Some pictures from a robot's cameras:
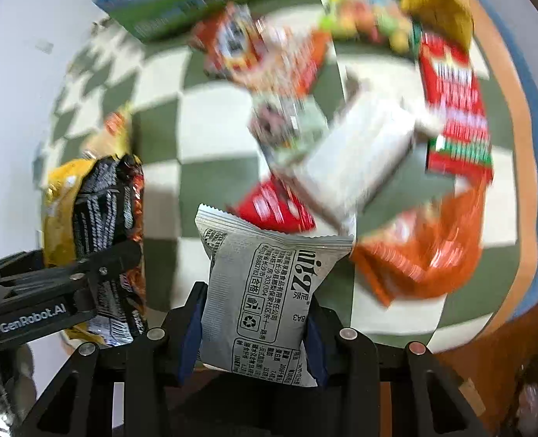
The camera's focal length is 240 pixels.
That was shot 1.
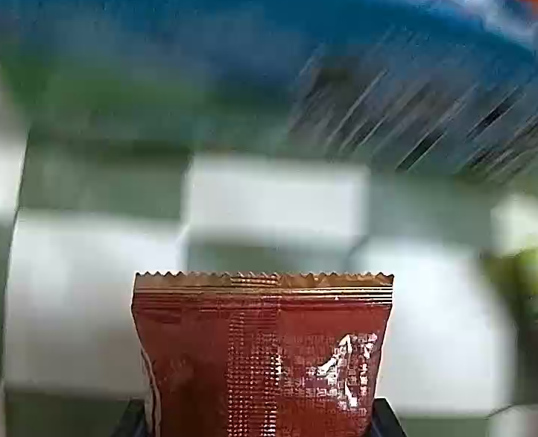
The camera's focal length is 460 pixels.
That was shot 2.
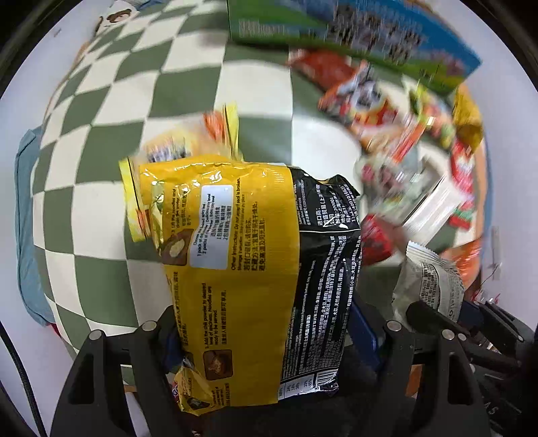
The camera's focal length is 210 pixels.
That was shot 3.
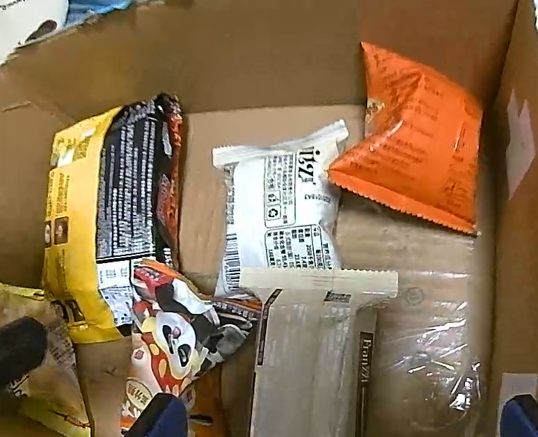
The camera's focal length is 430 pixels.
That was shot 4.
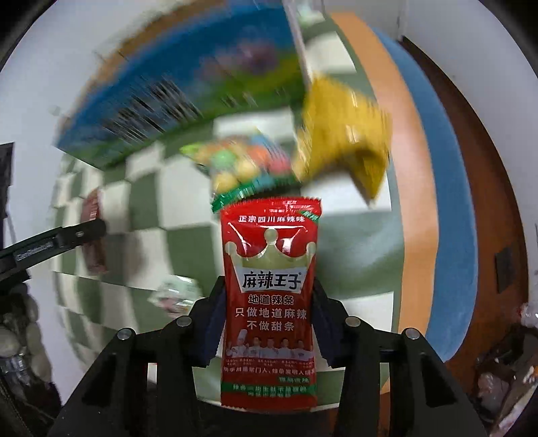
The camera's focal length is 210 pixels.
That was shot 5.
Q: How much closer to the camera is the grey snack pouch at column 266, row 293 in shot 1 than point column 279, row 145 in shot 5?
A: 7.3 cm
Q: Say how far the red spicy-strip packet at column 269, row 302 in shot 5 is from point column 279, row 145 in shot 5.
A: 13.2 cm
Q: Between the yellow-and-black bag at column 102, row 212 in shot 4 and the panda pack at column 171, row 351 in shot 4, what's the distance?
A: 10.3 cm
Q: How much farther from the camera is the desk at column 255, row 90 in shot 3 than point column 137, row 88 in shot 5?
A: 6.5 cm
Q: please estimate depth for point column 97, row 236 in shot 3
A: 16.0 cm
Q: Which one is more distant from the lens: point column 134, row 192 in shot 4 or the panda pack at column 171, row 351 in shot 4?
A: point column 134, row 192 in shot 4
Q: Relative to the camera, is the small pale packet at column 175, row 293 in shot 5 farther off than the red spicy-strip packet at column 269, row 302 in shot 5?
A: yes
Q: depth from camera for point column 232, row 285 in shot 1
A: 10.2 cm
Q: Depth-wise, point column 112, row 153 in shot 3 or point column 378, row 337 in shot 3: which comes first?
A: point column 378, row 337 in shot 3
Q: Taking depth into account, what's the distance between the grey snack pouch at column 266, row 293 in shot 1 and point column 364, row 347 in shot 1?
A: 4.7 cm
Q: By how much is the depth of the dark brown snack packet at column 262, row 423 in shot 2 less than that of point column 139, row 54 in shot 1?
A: 13.8 cm
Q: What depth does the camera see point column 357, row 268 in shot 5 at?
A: 15.2 cm
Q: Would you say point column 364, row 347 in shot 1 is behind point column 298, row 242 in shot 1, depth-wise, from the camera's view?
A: no
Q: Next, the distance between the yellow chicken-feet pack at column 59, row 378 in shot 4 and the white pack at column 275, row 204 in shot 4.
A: 18.5 cm
